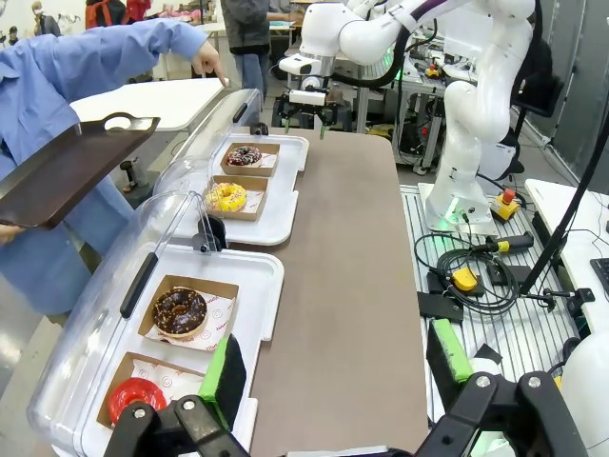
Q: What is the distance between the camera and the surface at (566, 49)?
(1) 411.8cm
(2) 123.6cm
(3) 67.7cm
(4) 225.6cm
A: 4
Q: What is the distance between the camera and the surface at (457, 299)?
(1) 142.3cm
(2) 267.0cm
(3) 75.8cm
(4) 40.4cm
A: 3
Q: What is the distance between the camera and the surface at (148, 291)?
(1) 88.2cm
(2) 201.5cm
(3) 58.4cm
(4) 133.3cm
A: 3
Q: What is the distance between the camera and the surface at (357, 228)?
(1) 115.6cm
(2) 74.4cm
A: 2
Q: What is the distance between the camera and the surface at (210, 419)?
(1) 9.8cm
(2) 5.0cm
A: 1
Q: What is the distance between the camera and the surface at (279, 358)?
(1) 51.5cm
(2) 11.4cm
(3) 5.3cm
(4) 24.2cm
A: 1
